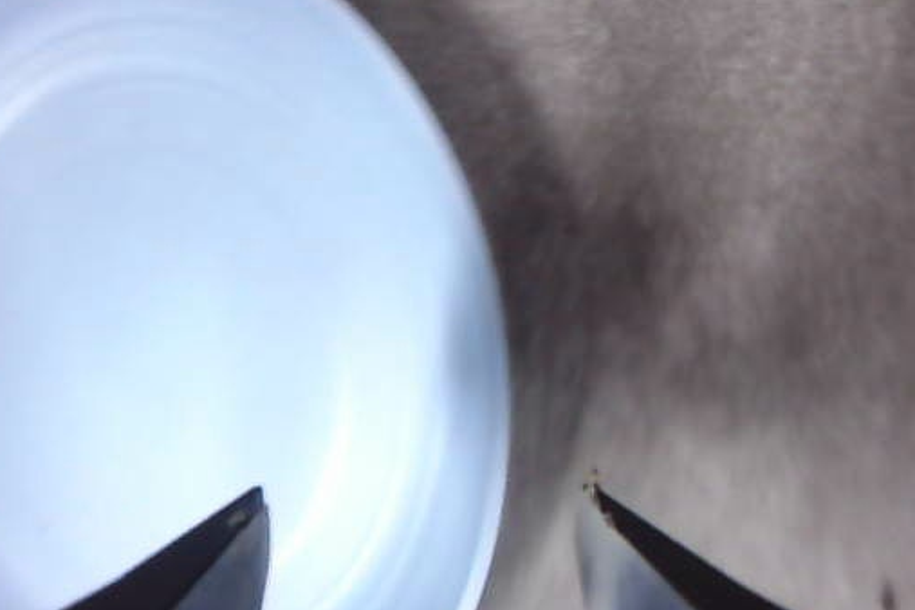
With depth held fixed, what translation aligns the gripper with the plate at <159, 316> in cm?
7 cm left, then 1 cm up.
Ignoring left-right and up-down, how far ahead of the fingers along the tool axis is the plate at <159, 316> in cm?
8 cm.
